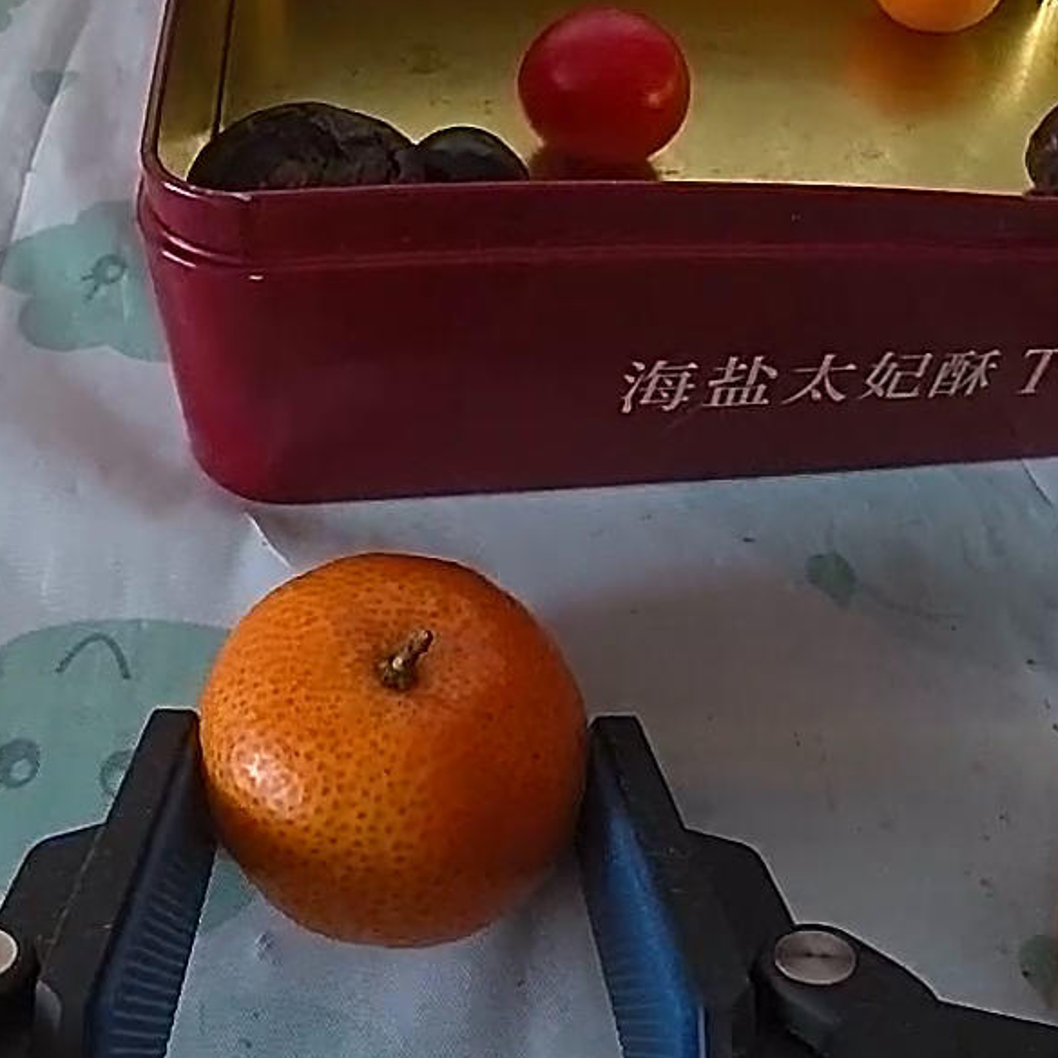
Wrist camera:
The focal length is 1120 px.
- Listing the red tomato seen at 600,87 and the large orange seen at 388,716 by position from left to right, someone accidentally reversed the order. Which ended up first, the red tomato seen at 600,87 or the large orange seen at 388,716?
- the red tomato
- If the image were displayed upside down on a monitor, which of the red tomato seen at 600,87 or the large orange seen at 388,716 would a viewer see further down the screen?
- the red tomato
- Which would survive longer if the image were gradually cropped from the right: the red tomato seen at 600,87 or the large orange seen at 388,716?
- the large orange
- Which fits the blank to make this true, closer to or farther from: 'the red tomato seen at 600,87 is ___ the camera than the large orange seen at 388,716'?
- farther from
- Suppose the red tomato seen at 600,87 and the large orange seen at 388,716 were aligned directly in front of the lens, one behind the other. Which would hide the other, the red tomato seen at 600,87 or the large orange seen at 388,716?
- the large orange
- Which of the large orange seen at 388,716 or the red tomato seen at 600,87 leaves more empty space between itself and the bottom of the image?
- the red tomato
